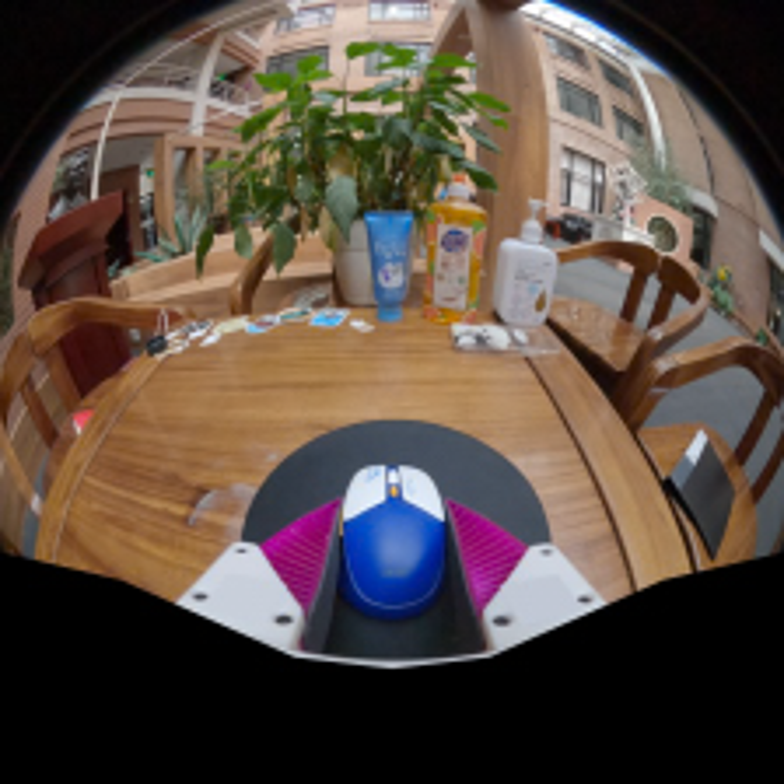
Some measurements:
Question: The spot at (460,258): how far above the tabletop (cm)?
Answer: 10.0 centimetres

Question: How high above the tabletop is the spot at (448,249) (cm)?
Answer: 11.1 centimetres

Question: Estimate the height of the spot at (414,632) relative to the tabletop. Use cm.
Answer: 0.0 centimetres

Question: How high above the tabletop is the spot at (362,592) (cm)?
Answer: 4.6 centimetres

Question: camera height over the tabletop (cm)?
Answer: 19.2 centimetres

